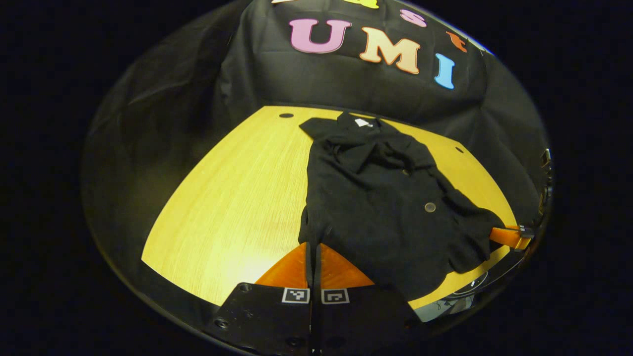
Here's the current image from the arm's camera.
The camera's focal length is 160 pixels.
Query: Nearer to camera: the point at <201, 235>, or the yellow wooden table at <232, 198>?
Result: The point at <201, 235> is the nearer one.
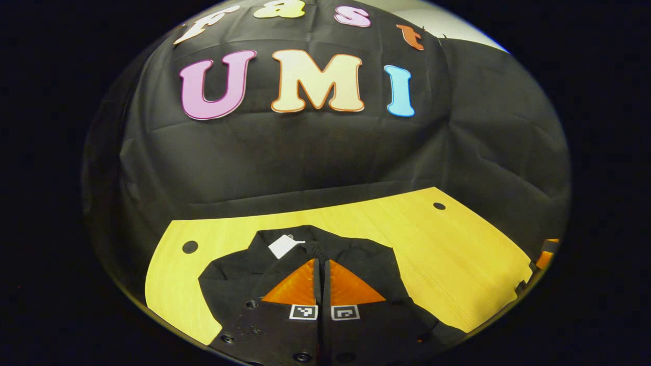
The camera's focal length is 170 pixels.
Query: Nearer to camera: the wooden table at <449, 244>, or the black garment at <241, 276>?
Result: The black garment is the nearer one.
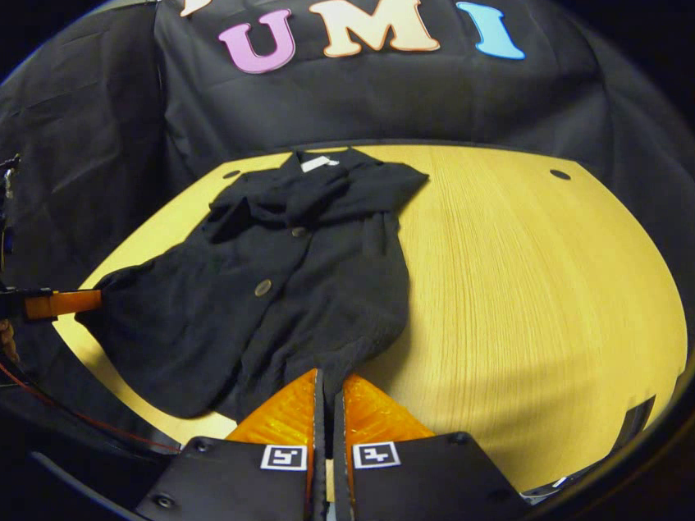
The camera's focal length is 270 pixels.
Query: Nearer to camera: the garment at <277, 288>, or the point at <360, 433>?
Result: The point at <360, 433> is the nearer one.
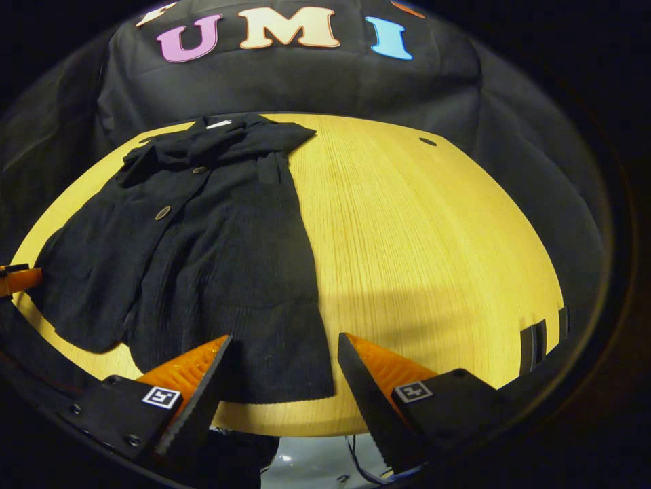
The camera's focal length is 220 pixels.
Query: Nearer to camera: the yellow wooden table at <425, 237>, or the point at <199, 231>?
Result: The point at <199, 231> is the nearer one.
